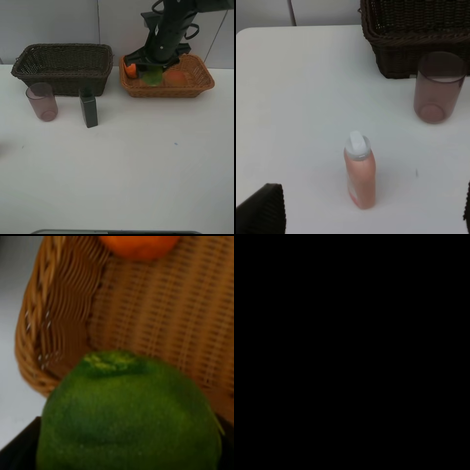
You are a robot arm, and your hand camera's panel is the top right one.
Input: Tell me the width of the pink bottle at 360,176 in the real world.
A) 7.3 centimeters
B) 3.4 centimeters
Output: B
Input: Checking: how far is the pink bottle at 360,176 from my camera right now?
A) 53.8 centimeters
B) 19.2 centimeters
C) 32.1 centimeters
D) 11.4 centimeters
Output: C
